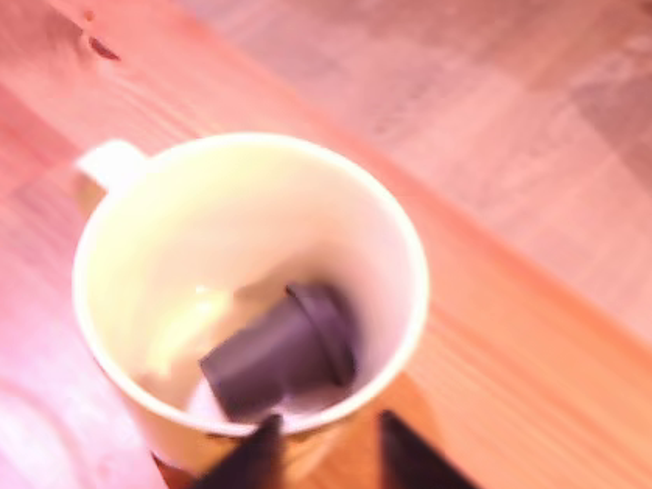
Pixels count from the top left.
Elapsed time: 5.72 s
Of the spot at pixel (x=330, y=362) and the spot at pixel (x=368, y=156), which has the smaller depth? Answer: the spot at pixel (x=330, y=362)
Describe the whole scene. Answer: A pale mug with a handle stands on a wooden surface, seen from above, with a dark capsule-shaped object lying on its side inside. Two blurry dark gripper tips show at the bottom edge. Another wood-patterned surface, perhaps a floor, is visible at the upper right.
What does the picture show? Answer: A pale mug on a wooden surface has a dark, capsule-like object lying inside it.
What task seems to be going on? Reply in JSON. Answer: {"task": "placing a dark capsule in a mug or picking it out"}
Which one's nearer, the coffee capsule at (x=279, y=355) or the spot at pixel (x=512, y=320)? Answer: the coffee capsule at (x=279, y=355)
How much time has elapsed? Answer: The elapsed time is 5.72 s.
